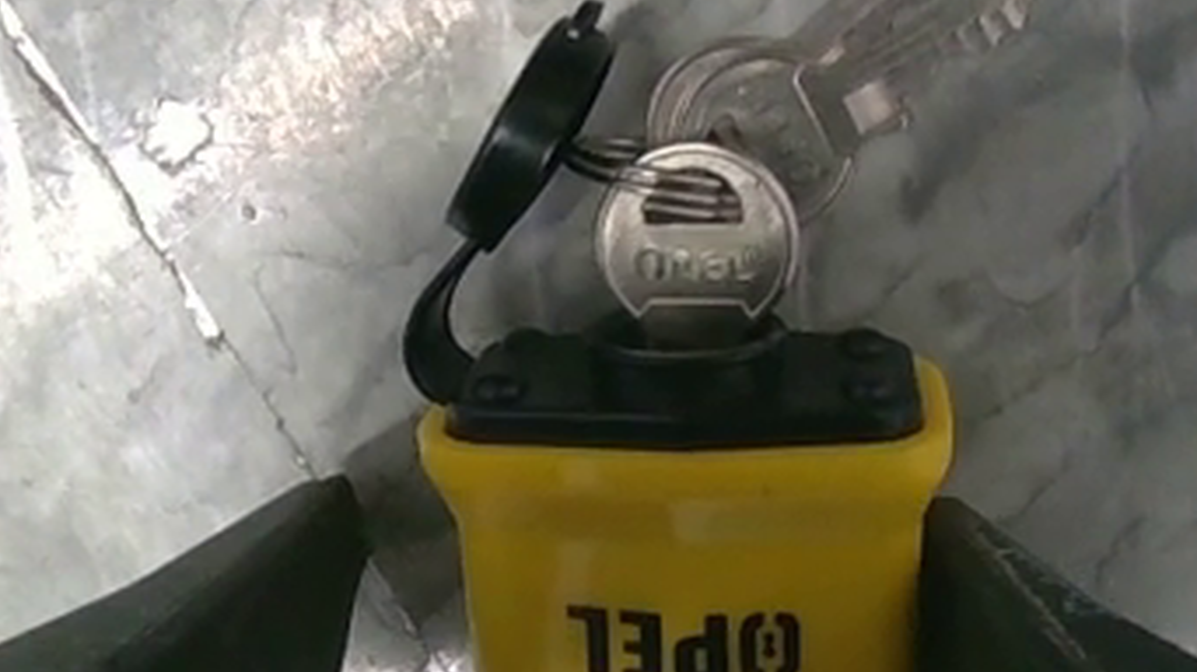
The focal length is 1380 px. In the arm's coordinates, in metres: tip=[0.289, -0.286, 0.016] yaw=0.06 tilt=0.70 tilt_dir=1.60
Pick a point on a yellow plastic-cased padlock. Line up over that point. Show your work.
Yellow plastic-cased padlock: at (684, 603)
Where the gripper would land: (630, 521)
Error right in the image ≈ 0.006 m
Error up in the image ≈ -0.002 m
Image right, in the arm's axes = (cos(yaw), sin(yaw)) = (cos(0.06), sin(0.06)) = (0.998, 0.060)
Image up, in the arm's axes = (-sin(yaw), cos(yaw)) = (-0.060, 0.998)
Move = error right × image right + error up × image up = 0.006 × (0.998, 0.060) + (-0.002) × (-0.060, 0.998) = (0.006, -0.002) m
New position = tip + move = (0.289, -0.286) + (0.006, -0.002) = (0.295, -0.288) m
Length of the move = √(0.006² + (-0.002)²) = 0.006 m
Lined up already (within 0.02 m)? 0.006 < 0.02, so yes
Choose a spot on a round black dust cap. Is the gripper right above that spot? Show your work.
Round black dust cap: at (533, 124)
Where the gripper would land: (630, 521)
Error right in the image ≈ -0.010 m
Error up in the image ≈ 0.042 m
Image right, in the arm's axes = (cos(yaw), sin(yaw)) = (cos(0.06), sin(0.06)) = (0.998, 0.060)
Image up, in the arm's axes = (-sin(yaw), cos(yaw)) = (-0.060, 0.998)
Move = error right × image right + error up × image up = -0.010 × (0.998, 0.060) + 0.042 × (-0.060, 0.998) = (-0.013, 0.041) m
New position = tip + move = (0.289, -0.286) + (-0.013, 0.041) = (0.276, -0.245) m
Length of the move = √((-0.013)² + 0.041²) = 0.043 m
Lined up (within 0.02 m)? 0.043 ≥ 0.02, so no
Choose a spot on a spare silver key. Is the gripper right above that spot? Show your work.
Spare silver key: at (894, 36)
Where the gripper would land: (630, 521)
Error right in the image ≈ 0.027 m
Error up in the image ≈ 0.051 m
Image right, in the arm's axes = (cos(yaw), sin(yaw)) = (cos(0.06), sin(0.06)) = (0.998, 0.060)
Image up, in the arm's axes = (-sin(yaw), cos(yaw)) = (-0.060, 0.998)
Move = error right × image right + error up × image up = 0.027 × (0.998, 0.060) + 0.051 × (-0.060, 0.998) = (0.024, 0.053) m
New position = tip + move = (0.289, -0.286) + (0.024, 0.053) = (0.313, -0.233) m
Length of the move = √(0.024² + 0.053²) = 0.058 m
Lined up (within 0.02 m)? 0.058 ≥ 0.02, so no
